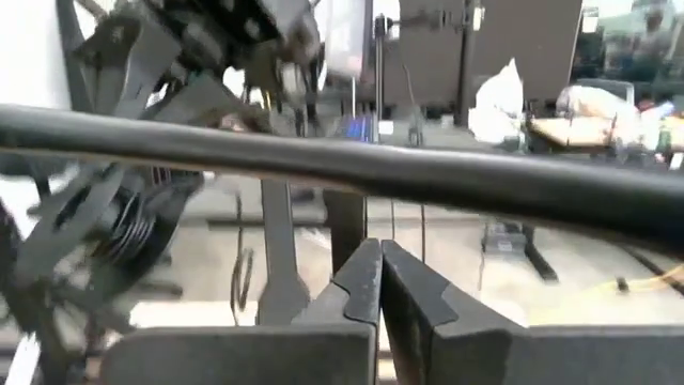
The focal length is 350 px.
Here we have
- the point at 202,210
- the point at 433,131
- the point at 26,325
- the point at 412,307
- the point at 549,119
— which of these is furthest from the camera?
the point at 549,119

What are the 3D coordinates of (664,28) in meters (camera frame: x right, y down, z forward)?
(2.698, -1.412, 2.938)

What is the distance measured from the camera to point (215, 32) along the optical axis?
18.6 cm

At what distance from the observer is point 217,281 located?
2033mm

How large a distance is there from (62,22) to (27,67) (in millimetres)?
342

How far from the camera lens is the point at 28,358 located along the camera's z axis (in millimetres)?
487

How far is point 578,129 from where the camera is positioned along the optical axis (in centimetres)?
179.9

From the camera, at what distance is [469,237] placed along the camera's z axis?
2430 mm

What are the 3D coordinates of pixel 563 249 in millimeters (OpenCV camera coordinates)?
(1411, 369, 2251)

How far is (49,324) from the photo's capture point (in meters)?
0.497

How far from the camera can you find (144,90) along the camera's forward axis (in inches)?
6.30

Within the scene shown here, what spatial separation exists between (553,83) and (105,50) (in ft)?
10.941

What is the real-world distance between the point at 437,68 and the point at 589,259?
1.720m

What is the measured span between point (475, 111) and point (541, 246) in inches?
42.51

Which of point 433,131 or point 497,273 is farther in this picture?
point 497,273

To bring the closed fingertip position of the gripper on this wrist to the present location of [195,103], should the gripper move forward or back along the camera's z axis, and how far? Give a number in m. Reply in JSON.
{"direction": "forward", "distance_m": 0.069}

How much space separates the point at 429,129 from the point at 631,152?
49.96 inches

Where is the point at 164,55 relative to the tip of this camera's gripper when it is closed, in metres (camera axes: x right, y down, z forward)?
(-0.100, -0.085, 0.057)

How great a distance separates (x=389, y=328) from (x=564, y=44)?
3379mm

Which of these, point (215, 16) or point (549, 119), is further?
point (549, 119)

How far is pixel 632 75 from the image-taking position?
3090mm

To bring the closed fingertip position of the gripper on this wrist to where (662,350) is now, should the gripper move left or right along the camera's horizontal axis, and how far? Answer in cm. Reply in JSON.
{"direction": "right", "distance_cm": 2.1}

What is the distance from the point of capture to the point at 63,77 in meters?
2.218

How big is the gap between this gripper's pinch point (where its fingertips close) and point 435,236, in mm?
2446

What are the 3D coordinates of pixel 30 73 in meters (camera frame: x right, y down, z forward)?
(-1.925, -0.725, 2.069)

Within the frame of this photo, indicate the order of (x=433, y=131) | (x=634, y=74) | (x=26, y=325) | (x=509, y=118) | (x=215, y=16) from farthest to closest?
(x=634, y=74)
(x=509, y=118)
(x=433, y=131)
(x=26, y=325)
(x=215, y=16)

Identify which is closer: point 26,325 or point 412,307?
point 412,307
